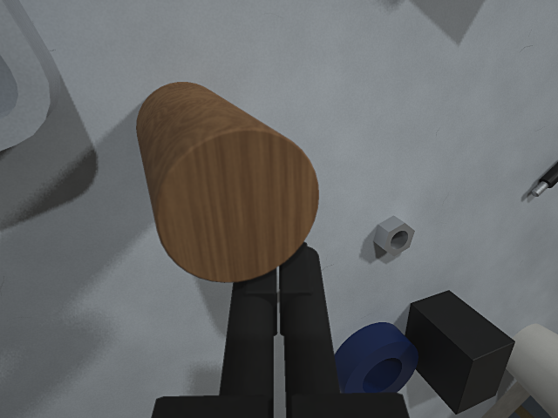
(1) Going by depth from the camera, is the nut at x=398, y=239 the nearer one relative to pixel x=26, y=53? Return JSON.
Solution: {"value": false}
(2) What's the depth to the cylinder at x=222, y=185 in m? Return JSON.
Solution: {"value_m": 0.076}
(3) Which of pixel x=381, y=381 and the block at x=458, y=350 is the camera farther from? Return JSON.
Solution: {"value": "pixel x=381, y=381"}
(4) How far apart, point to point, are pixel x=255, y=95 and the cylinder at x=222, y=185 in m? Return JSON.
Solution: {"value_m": 0.088}
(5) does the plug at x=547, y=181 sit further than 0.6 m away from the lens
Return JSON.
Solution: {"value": false}
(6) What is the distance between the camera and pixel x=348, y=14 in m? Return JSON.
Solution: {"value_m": 0.153}
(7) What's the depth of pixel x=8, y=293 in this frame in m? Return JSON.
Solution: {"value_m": 0.148}
